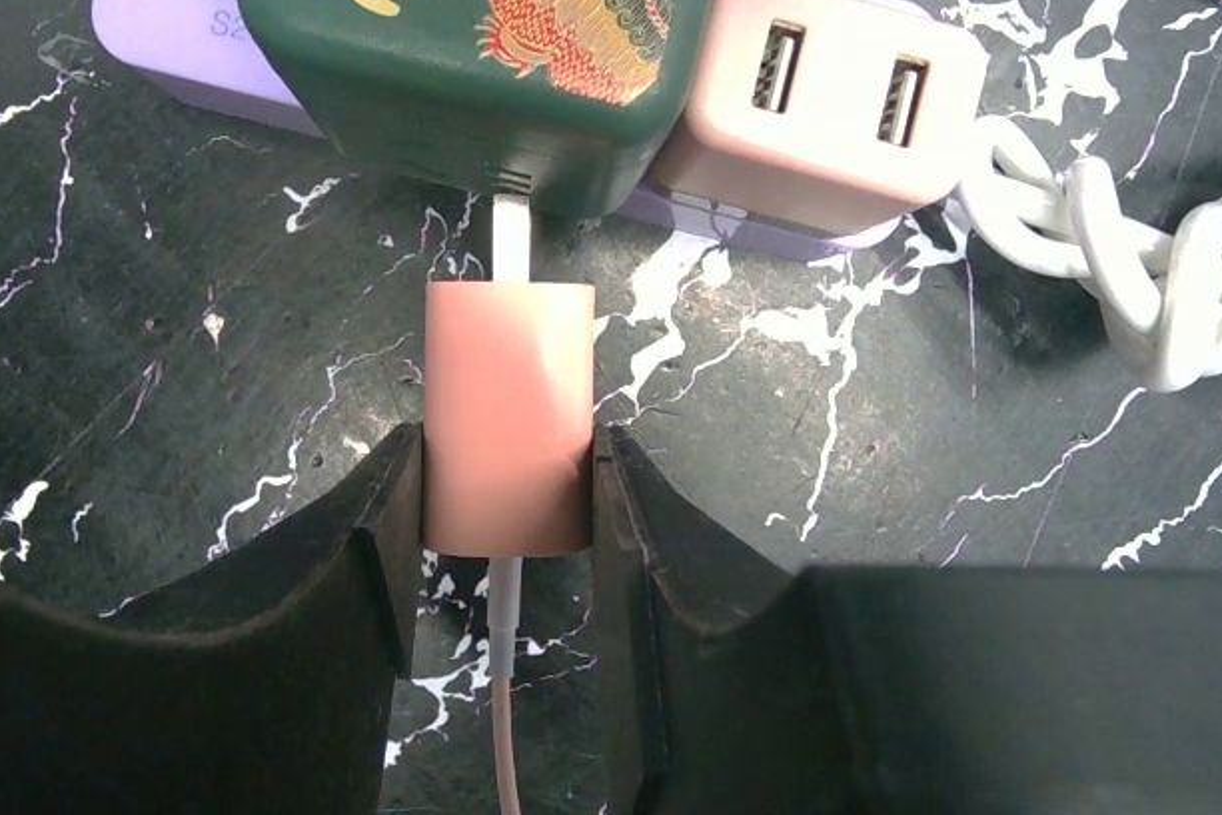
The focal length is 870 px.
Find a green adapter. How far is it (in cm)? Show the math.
Pixel: (480, 40)
Opposite edges: (254, 36), (699, 36)
Apparent span = 699 - 254 = 445 px
Actual span: about 5.3 cm
Distance = focal length * actual span / apparent span = 870 * 5.3 / 445 = 10.4 cm
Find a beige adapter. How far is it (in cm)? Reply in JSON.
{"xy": [825, 130], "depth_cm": 11.8}
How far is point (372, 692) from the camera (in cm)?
10.8
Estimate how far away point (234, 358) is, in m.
0.193
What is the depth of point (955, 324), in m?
0.195
